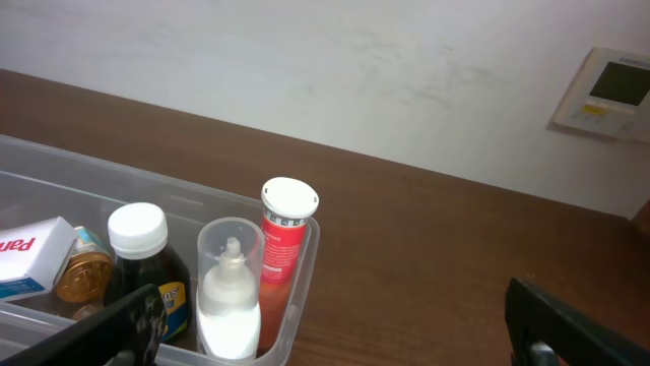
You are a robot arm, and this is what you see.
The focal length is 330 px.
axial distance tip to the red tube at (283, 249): 10 cm.
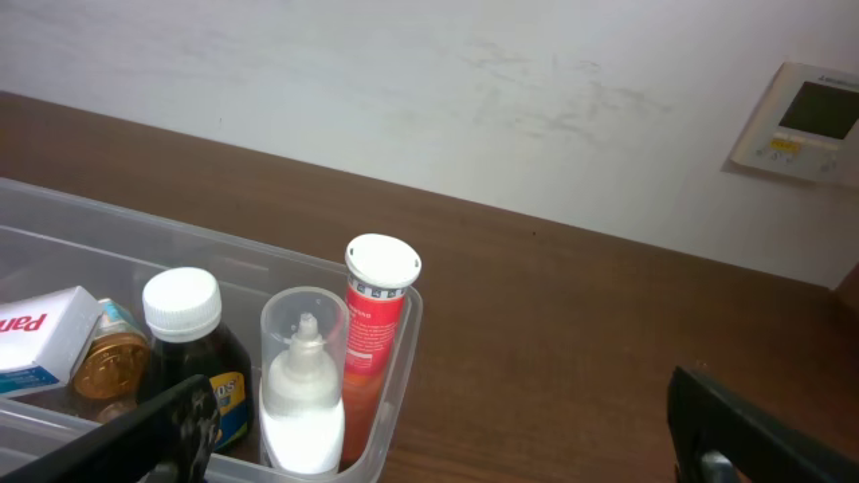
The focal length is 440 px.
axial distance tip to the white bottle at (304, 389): 5 cm.
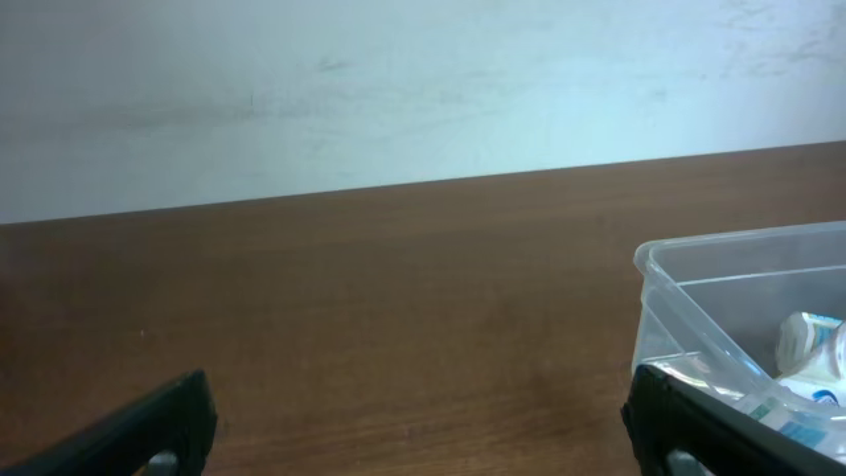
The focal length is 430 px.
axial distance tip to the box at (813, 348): 13 cm.
